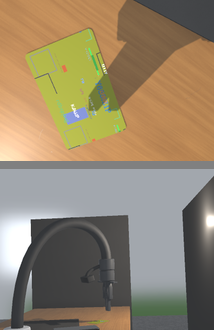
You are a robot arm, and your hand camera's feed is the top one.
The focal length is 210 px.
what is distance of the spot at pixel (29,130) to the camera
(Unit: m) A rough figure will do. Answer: 0.16
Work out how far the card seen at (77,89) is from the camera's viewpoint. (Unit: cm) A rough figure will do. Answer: 16
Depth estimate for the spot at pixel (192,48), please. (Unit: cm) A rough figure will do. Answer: 17
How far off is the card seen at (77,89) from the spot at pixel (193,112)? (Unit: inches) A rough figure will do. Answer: 4
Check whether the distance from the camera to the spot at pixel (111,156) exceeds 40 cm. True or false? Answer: False
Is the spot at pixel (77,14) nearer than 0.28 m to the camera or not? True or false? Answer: True
